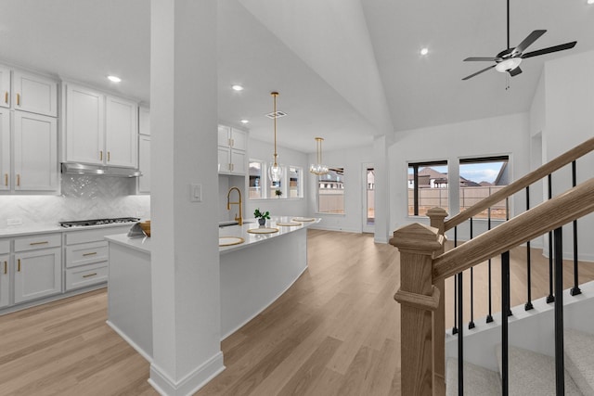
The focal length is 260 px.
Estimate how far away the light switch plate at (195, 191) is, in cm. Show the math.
Endpoints: (195, 183), (195, 202)
Physical size ≈ 11.5 cm
Apparent size = 202 - 183 = 19 px
Depth = focal length * physical size / apparent size = 260 * 11.5 / 19 = 157.4 cm
